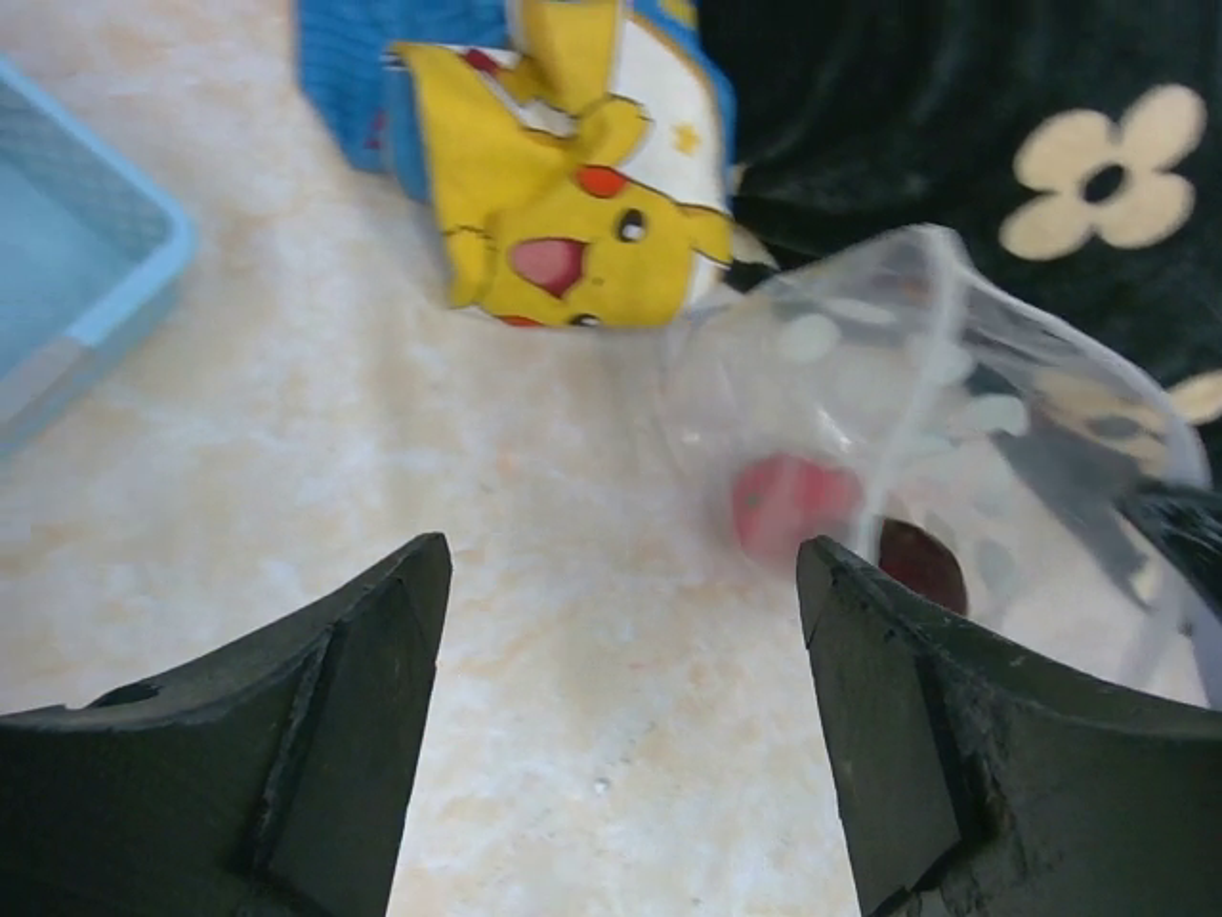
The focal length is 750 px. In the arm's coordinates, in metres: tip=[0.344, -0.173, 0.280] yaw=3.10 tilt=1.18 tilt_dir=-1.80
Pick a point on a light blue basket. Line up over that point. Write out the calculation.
Light blue basket: at (96, 243)
Going straight down, the gripper lands at: (418, 619)
Gap right in the picture ≈ -0.163 m
Gap up in the picture ≈ 0.165 m
Picture right, in the arm's axes = (cos(yaw), sin(yaw)) = (cos(3.10), sin(3.10)) = (-0.999, 0.042)
Picture up, in the arm's axes = (-sin(yaw), cos(yaw)) = (-0.042, -0.999)
Move = gap right × picture right + gap up × picture up = -0.163 × (-0.999, 0.042) + 0.165 × (-0.042, -0.999) = (0.156, -0.172) m
New position = tip + move = (0.344, -0.173) + (0.156, -0.172) = (0.500, -0.345) m
Distance to move = √(0.156² + (-0.172)²) = 0.232 m
Lined up before the move (within 0.02 m)? 0.232 ≥ 0.02, so no
